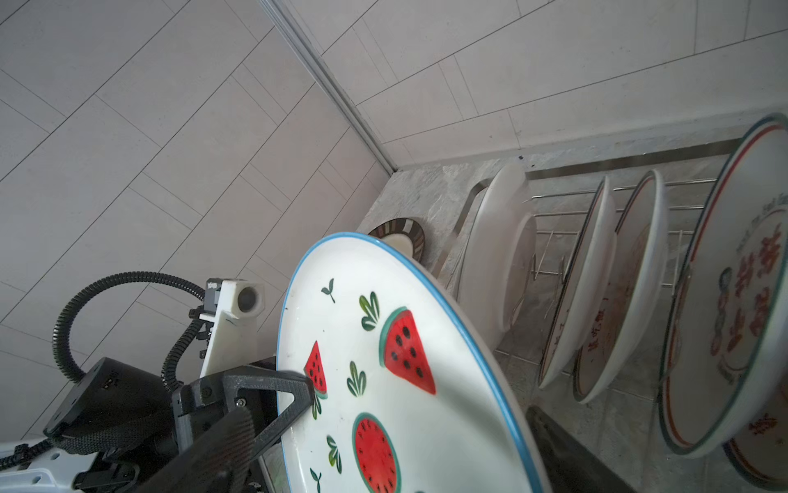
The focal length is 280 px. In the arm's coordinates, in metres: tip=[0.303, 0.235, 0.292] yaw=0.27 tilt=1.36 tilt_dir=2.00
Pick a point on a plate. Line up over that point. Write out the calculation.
Plate: pixel (414, 420)
Going straight down, the gripper lands at: (427, 452)
Offset right in the image ≈ -0.003 m
Offset up in the image ≈ 0.011 m
Image right, in the arm's axes = (cos(yaw), sin(yaw)) = (cos(0.27), sin(0.27)) = (0.964, 0.267)
Image up, in the arm's axes = (-sin(yaw), cos(yaw)) = (-0.267, 0.964)
Move = offset right · image right + offset up · image up = -0.003 · (0.964, 0.267) + 0.011 · (-0.267, 0.964) = (-0.006, 0.010) m
New position = tip + move = (0.303, 0.235) + (-0.006, 0.010) = (0.297, 0.245) m
Distance to move = √((-0.006)² + 0.010²) = 0.012 m
Lined up before moving (within 0.02 m)? 0.012 < 0.02, so yes
